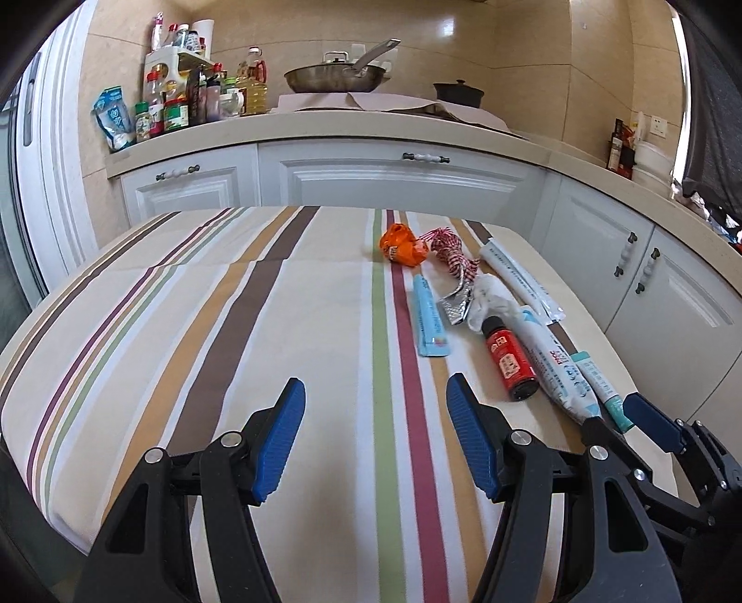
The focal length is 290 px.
Prompt: After exchanging the positions of the red-white checked scrap near column 452, row 253 and the red bottle near column 508, row 359, would the camera see the red bottle near column 508, row 359 as the nearer of the two?
Response: no

Prompt: If the red bottle near column 508, row 359 were dragged vertically to the bottom of the photo, would the bottom-right quarter contain it?
Response: yes

